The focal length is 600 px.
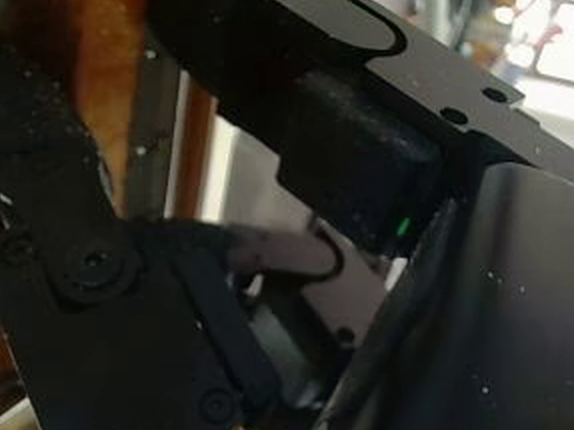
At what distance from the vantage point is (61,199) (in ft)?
0.274

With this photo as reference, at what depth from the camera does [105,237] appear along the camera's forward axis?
0.081 metres

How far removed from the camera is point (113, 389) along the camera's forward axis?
0.072 m

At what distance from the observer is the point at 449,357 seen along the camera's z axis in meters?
0.060

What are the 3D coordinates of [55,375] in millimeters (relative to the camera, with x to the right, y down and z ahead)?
(-29, 20, 73)

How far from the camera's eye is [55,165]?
8.6 centimetres

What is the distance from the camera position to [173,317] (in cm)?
7.7

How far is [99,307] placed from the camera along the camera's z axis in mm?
77

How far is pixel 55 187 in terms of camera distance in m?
0.084

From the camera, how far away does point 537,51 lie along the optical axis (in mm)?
3794
